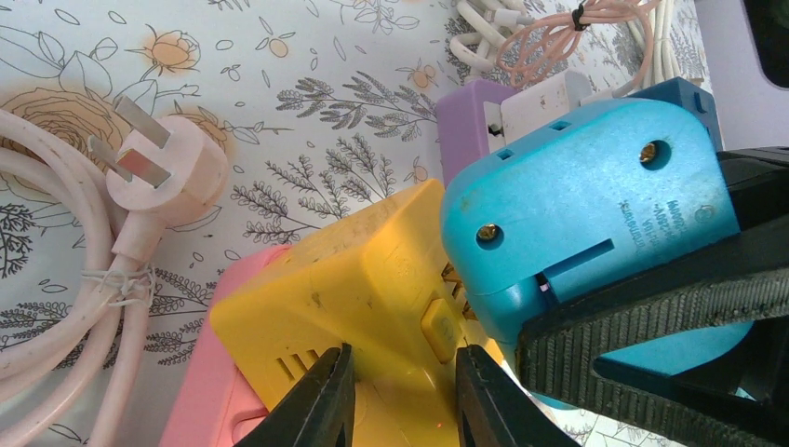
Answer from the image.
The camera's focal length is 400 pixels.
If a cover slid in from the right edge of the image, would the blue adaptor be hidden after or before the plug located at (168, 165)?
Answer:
before
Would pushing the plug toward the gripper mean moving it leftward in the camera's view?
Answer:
no
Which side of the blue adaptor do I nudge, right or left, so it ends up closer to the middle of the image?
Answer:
right
